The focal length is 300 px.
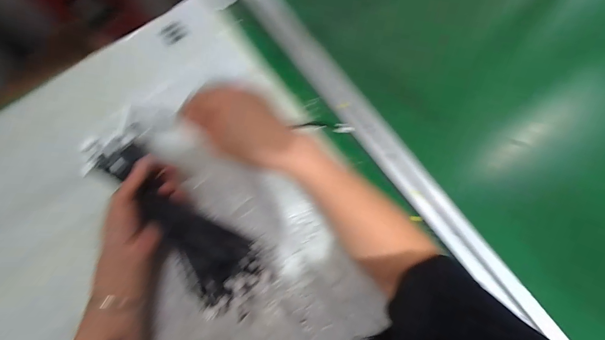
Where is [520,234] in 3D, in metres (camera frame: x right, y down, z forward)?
(0.518, 0.153, 0.709)

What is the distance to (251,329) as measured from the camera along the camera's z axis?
1.192 ft

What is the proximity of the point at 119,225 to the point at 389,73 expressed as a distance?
19.35 inches

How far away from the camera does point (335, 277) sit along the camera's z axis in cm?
37.5

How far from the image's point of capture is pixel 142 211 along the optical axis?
347 mm

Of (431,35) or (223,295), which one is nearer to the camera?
(223,295)

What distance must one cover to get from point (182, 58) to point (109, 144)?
0.20 m

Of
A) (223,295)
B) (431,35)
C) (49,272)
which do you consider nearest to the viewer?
(223,295)

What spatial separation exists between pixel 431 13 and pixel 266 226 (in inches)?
18.07

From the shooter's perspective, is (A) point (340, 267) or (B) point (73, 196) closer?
(A) point (340, 267)

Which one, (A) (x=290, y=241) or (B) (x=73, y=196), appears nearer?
(A) (x=290, y=241)

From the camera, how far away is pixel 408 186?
0.43 metres

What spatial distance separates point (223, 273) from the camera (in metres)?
0.38

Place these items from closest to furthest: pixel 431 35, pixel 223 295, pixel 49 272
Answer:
pixel 223 295 → pixel 49 272 → pixel 431 35

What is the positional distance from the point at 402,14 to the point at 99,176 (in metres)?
0.53

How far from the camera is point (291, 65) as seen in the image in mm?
479

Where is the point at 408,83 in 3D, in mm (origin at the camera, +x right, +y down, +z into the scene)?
(200, -163, 563)

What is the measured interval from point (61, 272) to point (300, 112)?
39.1cm

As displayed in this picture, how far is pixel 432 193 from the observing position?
42.3 cm

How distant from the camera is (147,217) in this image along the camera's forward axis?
0.35m

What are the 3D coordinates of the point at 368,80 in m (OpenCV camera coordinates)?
(0.123, -0.167, 0.555)

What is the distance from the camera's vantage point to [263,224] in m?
0.40

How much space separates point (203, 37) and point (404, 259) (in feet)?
1.52
